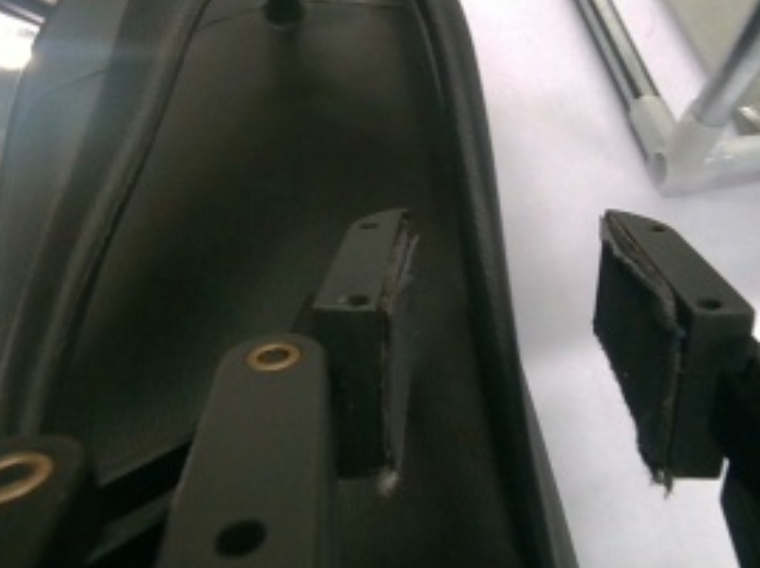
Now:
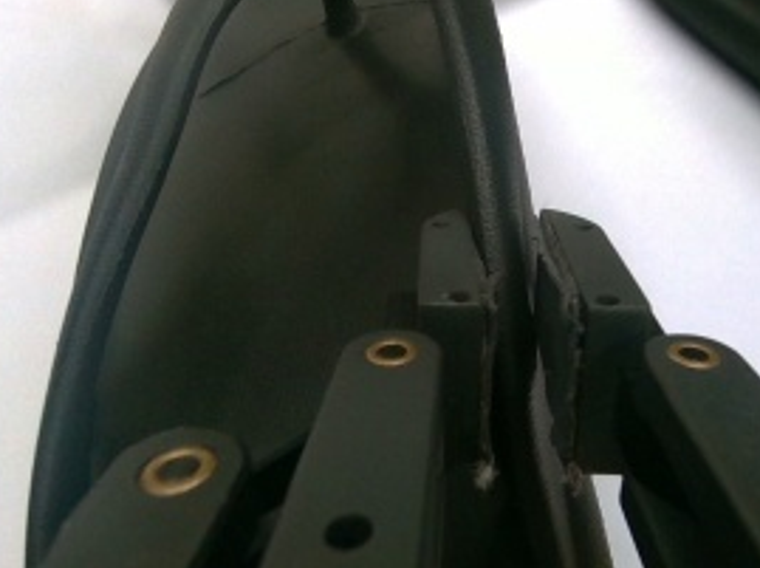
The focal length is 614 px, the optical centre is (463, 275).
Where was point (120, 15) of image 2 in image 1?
[548, 91]
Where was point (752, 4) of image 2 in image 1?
out of view
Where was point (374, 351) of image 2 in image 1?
on the gripper
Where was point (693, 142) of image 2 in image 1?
out of view
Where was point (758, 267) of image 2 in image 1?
out of view
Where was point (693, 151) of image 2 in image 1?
out of view
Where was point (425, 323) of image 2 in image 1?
on the gripper
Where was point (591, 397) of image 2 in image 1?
on the gripper
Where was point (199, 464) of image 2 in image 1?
on the gripper
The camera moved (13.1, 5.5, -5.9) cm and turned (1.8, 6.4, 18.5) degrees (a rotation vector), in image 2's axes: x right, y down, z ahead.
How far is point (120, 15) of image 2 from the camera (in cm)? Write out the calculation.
Match in image 1: (548, 91)
Lens distortion: small
Corrected for the turn = (548, 91) rotated by (-1.8, -6.4, -18.5) degrees = (421, 106)
Disparity in x = 421 − 120 = 301 px
Pixels from centre = 421 − 463 = -42 px
Depth = (focal length × move right − pixels from centre × move ahead) ÷ disparity = (614 × 13.1 − (-42) × (-5.9)) ÷ 301 = (8043.4 − 247.8) ÷ 301 = 7795.6 ÷ 301 = 25.9 cm
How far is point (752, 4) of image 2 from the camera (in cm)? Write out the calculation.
Match in image 1: out of view, so can't triangulate
Depth ≈ 23.5 cm
